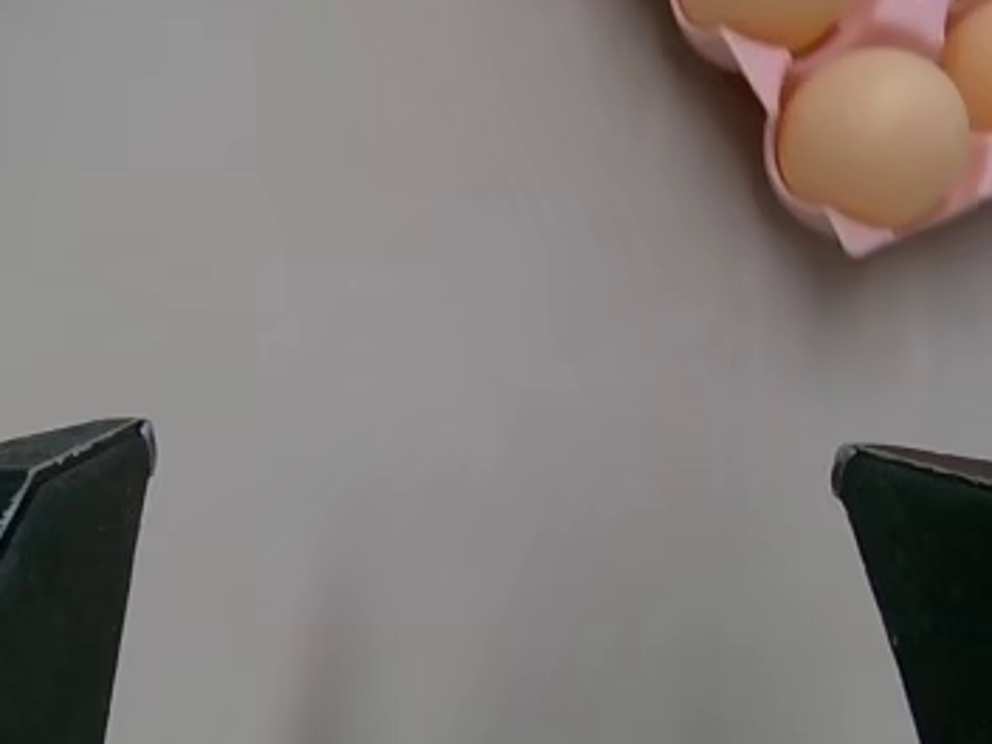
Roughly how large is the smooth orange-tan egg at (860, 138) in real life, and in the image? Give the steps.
Actual size ≈ 4.0 cm
Edges: (779, 138), (968, 138)
Apparent size = 968 - 779 = 189 px
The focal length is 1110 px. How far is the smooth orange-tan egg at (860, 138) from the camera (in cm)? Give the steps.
Distance from the camera = focal length × actual size / apparent size = 1110 × 4.0 / 189 = 23.5 cm
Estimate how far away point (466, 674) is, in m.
0.217
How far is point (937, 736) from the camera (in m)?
0.087
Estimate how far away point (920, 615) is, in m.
0.090
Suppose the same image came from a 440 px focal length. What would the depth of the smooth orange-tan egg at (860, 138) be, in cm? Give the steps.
Distance from the camera = focal length × actual size / apparent size = 440 × 4.0 / 189 = 9.3 cm
